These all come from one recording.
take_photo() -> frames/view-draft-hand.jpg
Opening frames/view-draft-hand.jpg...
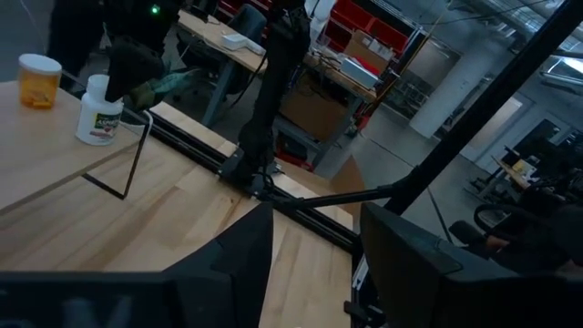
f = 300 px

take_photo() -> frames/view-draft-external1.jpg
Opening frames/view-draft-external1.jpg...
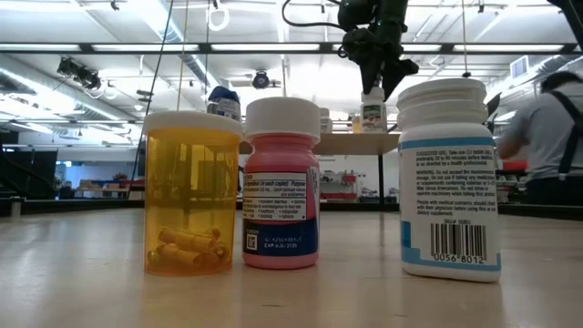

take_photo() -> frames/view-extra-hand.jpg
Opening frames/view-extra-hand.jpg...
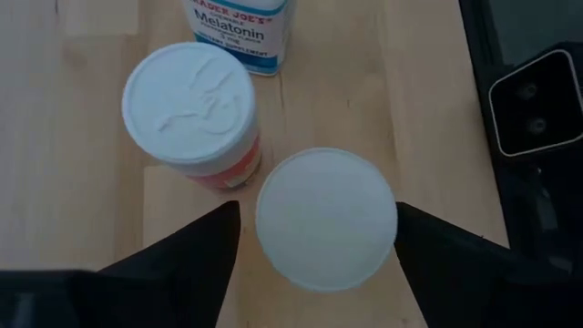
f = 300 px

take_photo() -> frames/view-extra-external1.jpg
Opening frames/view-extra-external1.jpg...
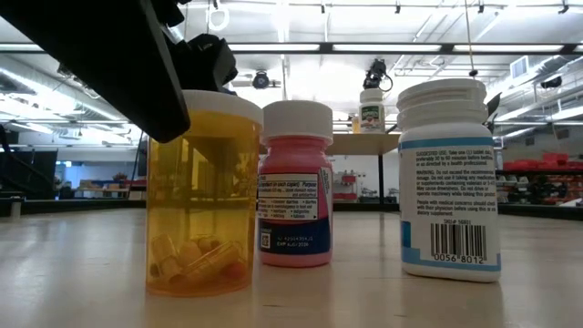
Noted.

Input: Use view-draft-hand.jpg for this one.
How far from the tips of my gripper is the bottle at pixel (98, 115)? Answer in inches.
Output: 17
